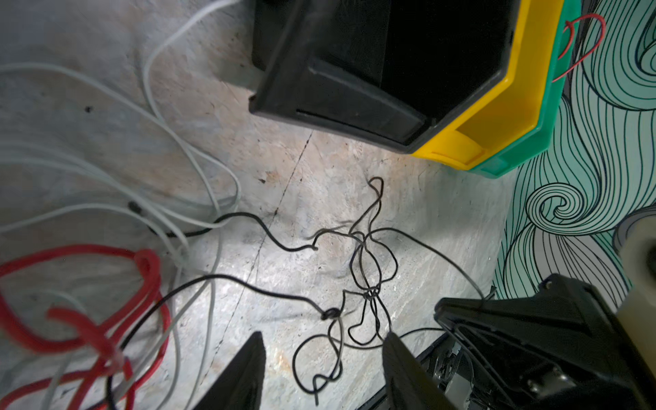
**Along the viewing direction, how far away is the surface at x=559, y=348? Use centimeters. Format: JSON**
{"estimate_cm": 13.0}

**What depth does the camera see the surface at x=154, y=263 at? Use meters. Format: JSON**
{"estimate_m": 0.095}

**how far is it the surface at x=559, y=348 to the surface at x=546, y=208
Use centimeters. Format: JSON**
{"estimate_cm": 60.9}

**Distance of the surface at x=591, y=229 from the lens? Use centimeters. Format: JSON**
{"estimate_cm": 51.6}

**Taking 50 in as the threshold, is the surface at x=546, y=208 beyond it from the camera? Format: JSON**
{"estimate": false}

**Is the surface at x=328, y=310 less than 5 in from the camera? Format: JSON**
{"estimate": false}

